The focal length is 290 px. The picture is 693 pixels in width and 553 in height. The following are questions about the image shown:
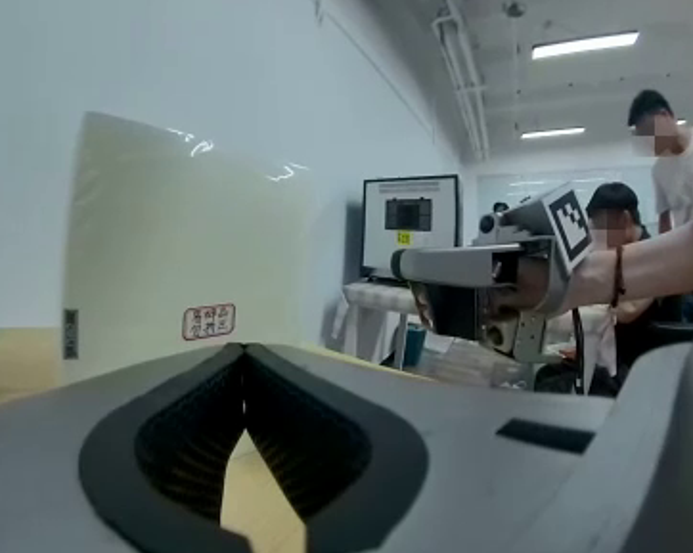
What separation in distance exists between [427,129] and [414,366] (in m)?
2.222

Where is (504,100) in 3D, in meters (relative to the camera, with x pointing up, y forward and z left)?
(2.629, 4.170, -2.763)

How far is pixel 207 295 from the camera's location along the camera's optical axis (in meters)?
0.221

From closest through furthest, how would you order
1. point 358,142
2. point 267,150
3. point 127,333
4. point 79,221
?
point 79,221
point 127,333
point 267,150
point 358,142

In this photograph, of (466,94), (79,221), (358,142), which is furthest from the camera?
(466,94)

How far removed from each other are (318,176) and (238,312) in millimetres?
1027

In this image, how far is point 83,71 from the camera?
0.321 meters

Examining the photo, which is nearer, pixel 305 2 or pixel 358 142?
pixel 305 2

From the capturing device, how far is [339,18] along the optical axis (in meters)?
1.196

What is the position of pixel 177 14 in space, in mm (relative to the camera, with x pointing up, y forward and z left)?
(685, 463, 405)

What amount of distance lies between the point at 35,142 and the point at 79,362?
509 mm

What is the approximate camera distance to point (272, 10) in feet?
2.525

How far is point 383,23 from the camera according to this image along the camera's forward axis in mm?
1761

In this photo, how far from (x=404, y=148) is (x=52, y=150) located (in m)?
2.240

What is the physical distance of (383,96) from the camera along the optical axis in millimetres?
1761

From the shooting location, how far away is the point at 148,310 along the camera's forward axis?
0.180 meters

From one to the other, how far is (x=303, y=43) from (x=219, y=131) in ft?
2.153

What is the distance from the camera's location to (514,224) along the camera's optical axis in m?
0.271

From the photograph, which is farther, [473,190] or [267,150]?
[473,190]

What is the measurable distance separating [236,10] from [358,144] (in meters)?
0.943

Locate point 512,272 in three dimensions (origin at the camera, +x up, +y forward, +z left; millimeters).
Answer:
(-1, 226, -127)

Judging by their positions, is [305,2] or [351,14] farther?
[351,14]

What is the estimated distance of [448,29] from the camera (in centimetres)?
203.5
